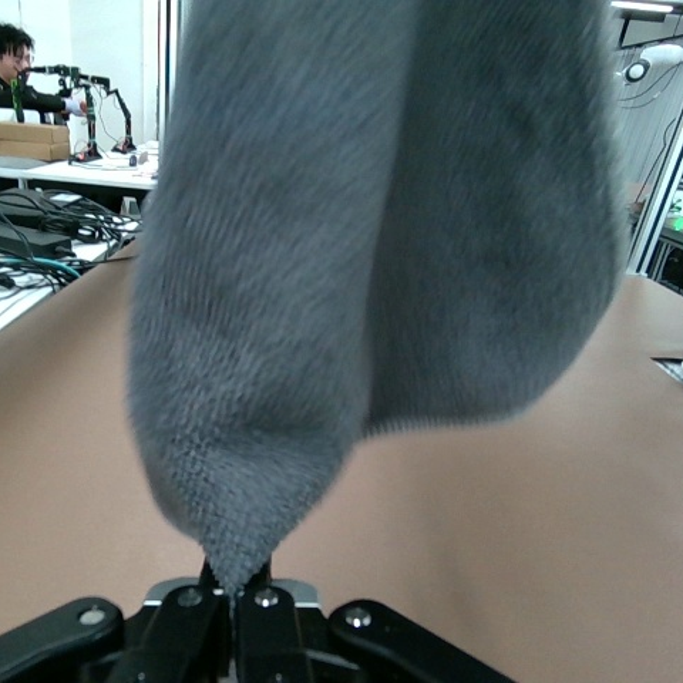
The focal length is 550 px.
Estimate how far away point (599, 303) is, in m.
0.131
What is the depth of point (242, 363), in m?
0.122
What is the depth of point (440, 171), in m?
0.125
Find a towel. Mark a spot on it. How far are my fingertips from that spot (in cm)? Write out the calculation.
Where the fingertips would meet: at (241, 556), depth: about 16.4 cm
Towel: at (383, 235), depth: about 13.0 cm
Ahead = object depth - fingertip depth = 13.0 - 16.4 = -3.4 cm
Right of the fingertips: about 3.6 cm
Down from the fingertips: about -8.9 cm
Total distance = sqrt(ahead^2 + right^2 + down^2) = sqrt((-3.4)^2 + 3.6^2 + (-8.9)^2) = 10.2 cm
